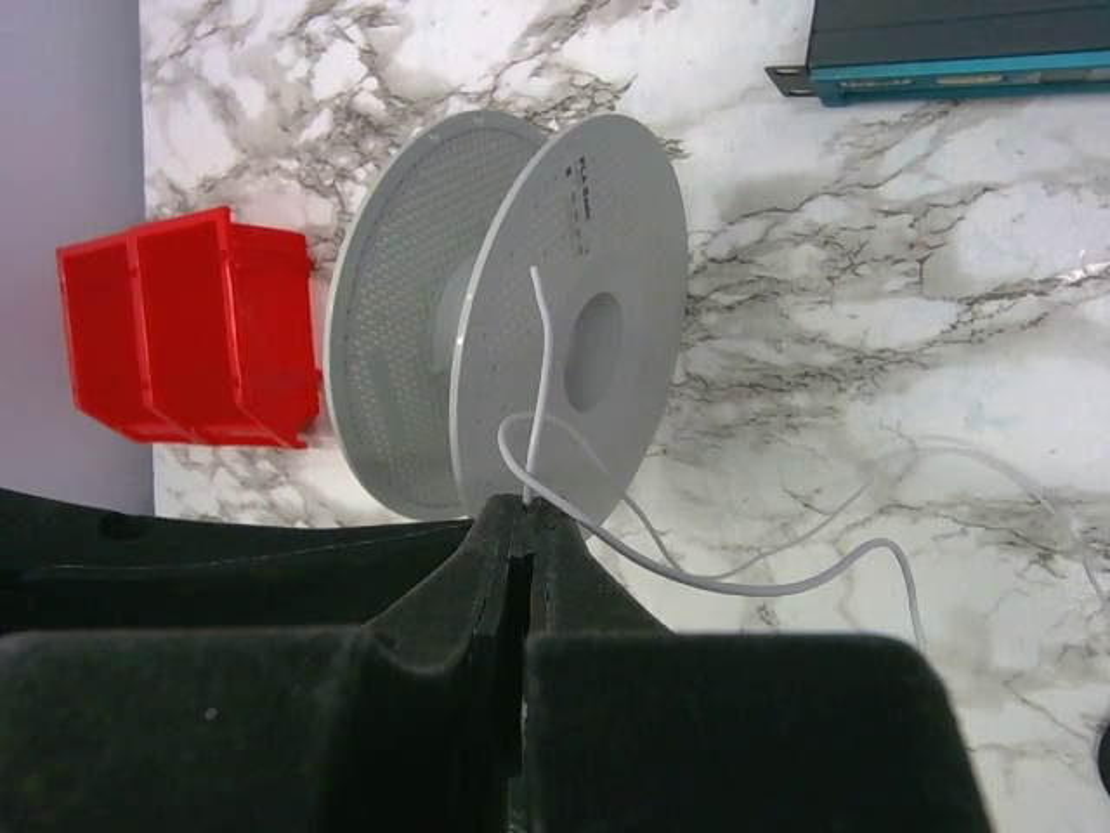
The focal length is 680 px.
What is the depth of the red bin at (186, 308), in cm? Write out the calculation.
True size ≈ 18.4 cm
Edge pixels: (180, 217), (197, 442)
Size in pixels = √((197 - 180)² + (442 - 217)²) = 226 px
Distance = focal length × true size / size in pixels = 680 × 18.4 / 226 = 55.4 cm
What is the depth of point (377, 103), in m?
0.491
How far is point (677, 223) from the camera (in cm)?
34.7
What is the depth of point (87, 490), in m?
0.683
